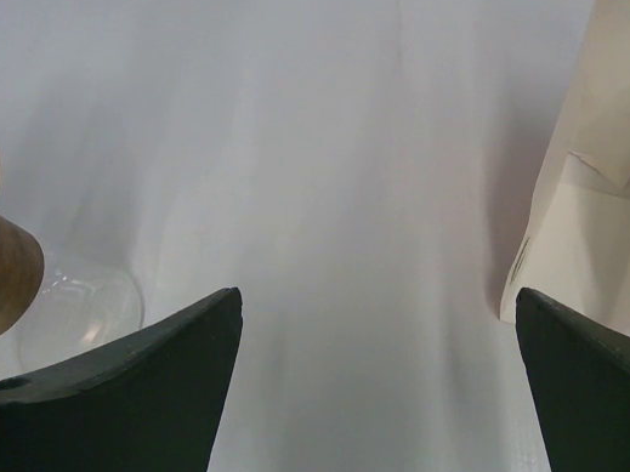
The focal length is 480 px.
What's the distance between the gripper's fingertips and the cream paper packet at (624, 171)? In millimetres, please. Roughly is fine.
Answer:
214
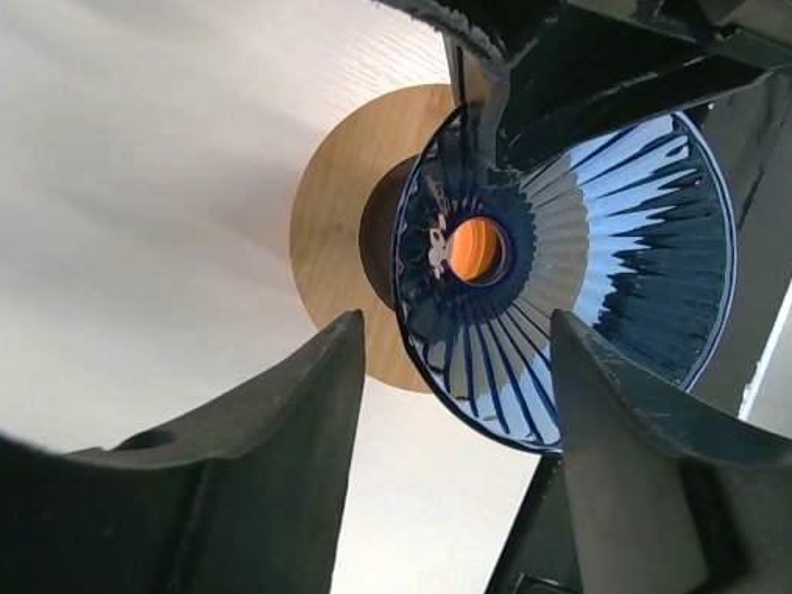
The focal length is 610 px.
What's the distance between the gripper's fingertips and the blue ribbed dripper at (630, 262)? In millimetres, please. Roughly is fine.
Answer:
60
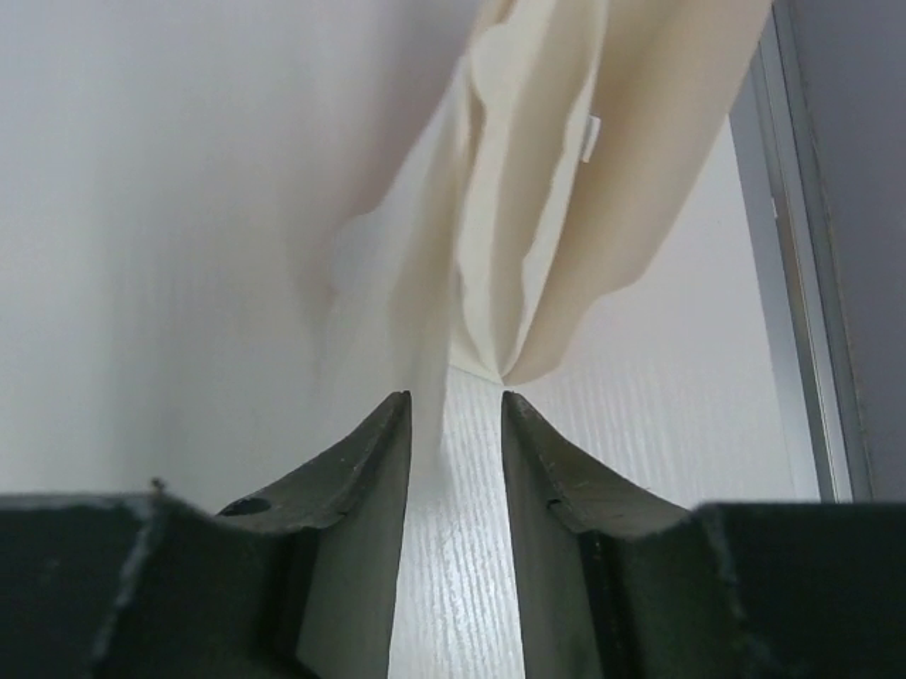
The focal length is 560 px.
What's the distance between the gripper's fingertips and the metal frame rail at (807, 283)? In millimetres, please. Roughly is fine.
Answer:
225
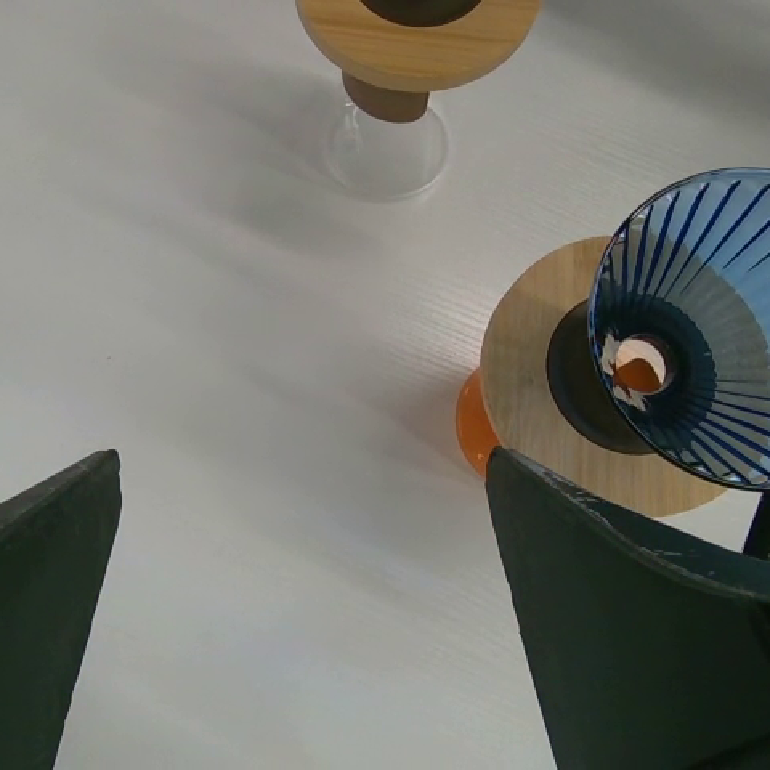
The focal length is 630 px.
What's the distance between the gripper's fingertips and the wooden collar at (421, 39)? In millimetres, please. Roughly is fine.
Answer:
233
